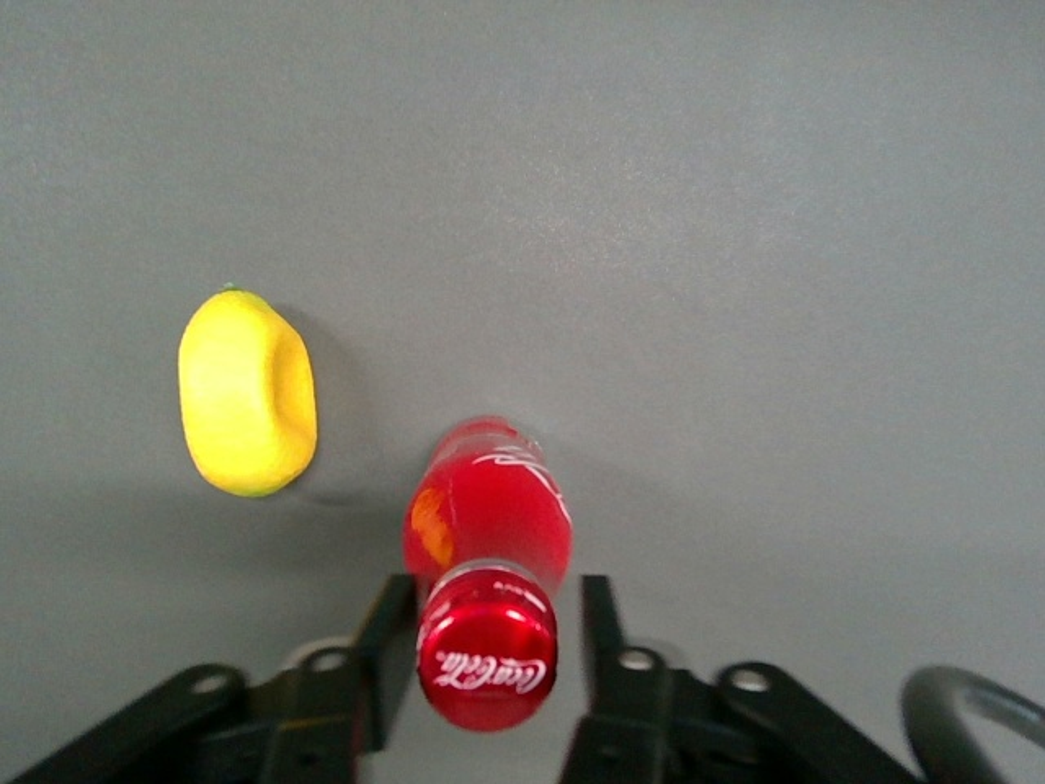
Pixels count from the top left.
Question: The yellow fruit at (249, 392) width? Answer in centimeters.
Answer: About 5.3 centimeters, judging by the image.

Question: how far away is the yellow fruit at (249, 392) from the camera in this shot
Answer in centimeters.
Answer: That's 22.9 centimeters.

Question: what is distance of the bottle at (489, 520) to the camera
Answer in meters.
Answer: Depth: 0.146 meters.

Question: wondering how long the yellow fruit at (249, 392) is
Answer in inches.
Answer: My estimate is 3.2 inches.

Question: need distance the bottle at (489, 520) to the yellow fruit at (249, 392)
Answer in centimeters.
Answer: Looks like 12.9 centimeters.

